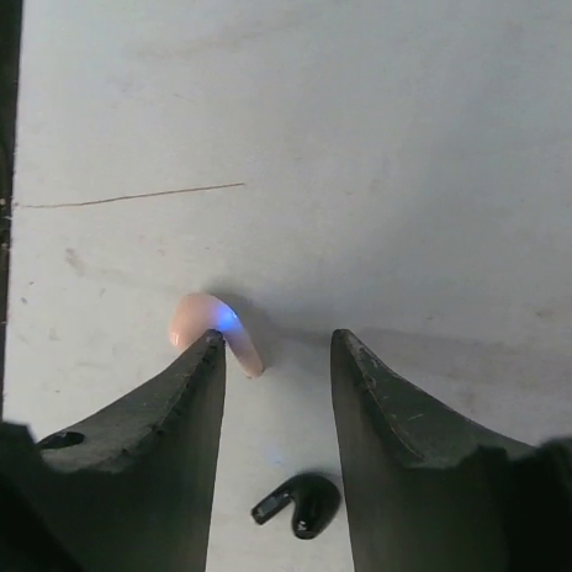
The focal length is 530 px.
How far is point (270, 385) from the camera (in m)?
0.16
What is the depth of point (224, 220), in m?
0.15
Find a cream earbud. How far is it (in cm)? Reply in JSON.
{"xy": [202, 313], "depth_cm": 15.9}
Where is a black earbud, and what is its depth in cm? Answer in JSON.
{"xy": [307, 491], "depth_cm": 16.2}
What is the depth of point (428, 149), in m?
0.13
